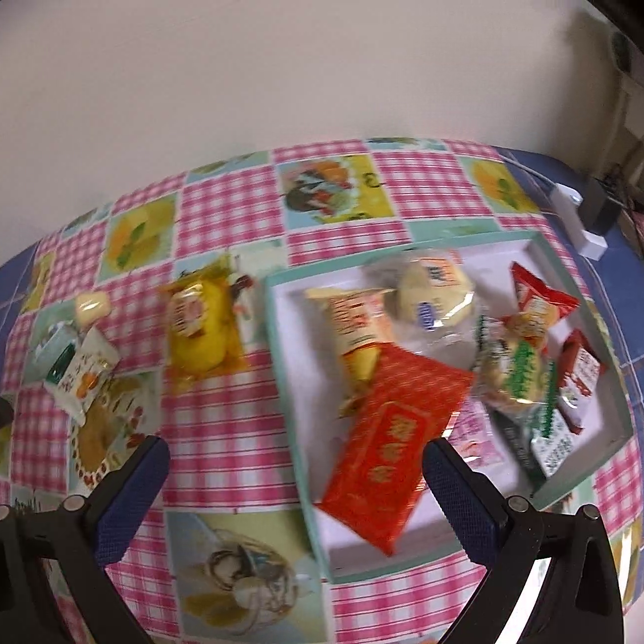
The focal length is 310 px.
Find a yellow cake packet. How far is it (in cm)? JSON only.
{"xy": [203, 338], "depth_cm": 21.9}
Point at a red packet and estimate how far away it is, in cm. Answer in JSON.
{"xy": [374, 488], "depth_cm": 15.7}
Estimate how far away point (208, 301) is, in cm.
23.2
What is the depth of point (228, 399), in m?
0.24
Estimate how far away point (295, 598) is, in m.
0.17
